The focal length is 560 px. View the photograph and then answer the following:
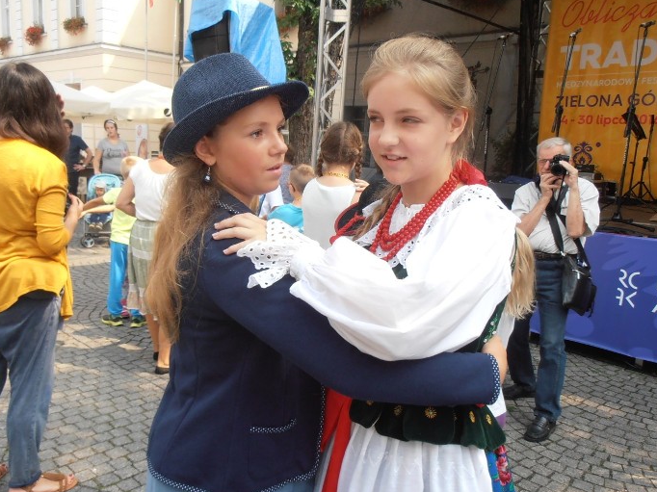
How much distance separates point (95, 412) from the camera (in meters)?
3.60

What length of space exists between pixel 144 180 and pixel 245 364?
11.4ft

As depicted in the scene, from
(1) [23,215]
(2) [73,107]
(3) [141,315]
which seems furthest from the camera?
(2) [73,107]

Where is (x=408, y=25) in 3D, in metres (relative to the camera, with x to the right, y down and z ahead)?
(1.55, -4.25, 11.11)

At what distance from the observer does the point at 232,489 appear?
3.83ft

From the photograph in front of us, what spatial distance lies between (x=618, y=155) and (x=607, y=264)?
16.5ft

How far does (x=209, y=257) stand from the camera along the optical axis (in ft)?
3.60

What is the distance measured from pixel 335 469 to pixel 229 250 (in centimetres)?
55

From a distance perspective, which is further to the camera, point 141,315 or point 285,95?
point 141,315

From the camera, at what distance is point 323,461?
1.31 meters

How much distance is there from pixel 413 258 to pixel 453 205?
0.22 meters

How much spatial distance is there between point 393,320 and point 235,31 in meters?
4.79

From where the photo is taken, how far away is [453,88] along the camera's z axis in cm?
126

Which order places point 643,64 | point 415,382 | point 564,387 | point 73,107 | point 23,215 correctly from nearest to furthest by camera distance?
point 415,382, point 23,215, point 564,387, point 643,64, point 73,107

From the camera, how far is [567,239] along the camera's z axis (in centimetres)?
372

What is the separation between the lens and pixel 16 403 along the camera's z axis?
8.34ft

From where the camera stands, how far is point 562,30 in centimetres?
971

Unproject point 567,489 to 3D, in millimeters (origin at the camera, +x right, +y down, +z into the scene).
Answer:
(1280, 1304, 2990)

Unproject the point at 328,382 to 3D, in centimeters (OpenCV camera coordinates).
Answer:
(0, 25, 101)

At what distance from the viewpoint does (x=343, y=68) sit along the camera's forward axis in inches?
252

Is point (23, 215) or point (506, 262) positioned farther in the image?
point (23, 215)

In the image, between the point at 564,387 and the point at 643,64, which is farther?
the point at 643,64

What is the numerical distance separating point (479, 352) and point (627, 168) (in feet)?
30.8
